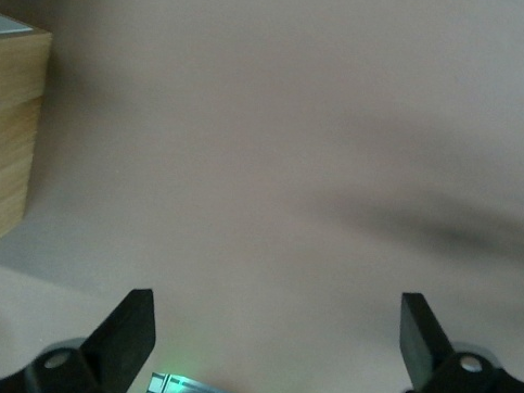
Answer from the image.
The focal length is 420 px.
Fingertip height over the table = 32.1 centimeters
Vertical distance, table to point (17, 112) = 3.8 centimeters
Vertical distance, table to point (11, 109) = 4.8 centimeters
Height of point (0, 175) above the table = 5.0 centimeters
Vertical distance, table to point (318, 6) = 0.0 centimeters
